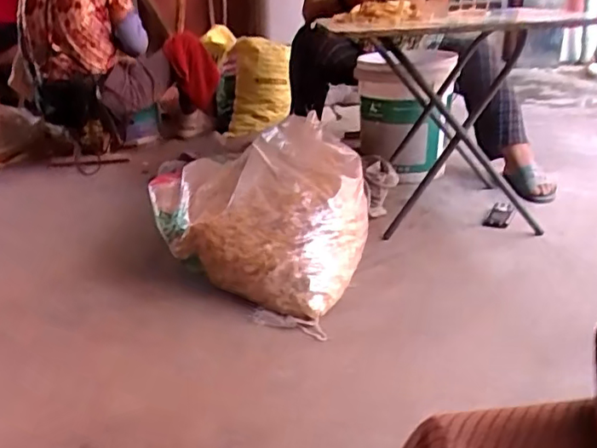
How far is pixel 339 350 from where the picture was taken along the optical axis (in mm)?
1025

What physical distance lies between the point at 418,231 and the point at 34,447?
0.980 meters

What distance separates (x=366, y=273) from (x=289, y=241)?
0.759ft

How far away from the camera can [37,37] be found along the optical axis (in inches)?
77.53

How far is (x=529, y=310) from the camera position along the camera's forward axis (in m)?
1.091

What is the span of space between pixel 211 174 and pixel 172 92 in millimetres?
1563

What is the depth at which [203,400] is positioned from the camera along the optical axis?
0.916 meters

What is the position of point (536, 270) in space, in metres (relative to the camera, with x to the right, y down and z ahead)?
(0.496, 0.097, 1.228)

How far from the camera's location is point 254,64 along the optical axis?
8.164ft

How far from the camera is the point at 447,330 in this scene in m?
1.085

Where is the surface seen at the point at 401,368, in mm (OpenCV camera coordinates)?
(171, 240, 963)

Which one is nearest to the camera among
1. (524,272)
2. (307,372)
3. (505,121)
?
(307,372)

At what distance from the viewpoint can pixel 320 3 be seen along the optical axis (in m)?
1.774

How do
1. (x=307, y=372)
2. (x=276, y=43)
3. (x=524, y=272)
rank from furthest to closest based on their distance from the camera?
(x=276, y=43), (x=524, y=272), (x=307, y=372)

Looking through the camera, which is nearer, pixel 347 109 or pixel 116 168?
pixel 116 168

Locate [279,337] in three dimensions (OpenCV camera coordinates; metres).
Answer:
(-0.035, 0.211, 1.063)

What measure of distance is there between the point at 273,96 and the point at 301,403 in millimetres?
1872

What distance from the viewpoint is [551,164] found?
76.58 inches

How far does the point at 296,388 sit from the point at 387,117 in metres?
1.032

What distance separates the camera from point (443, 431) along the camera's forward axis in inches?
11.70

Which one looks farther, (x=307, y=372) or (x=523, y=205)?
(x=523, y=205)

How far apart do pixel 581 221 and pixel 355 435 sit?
3.068 feet

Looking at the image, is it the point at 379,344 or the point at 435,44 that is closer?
the point at 379,344
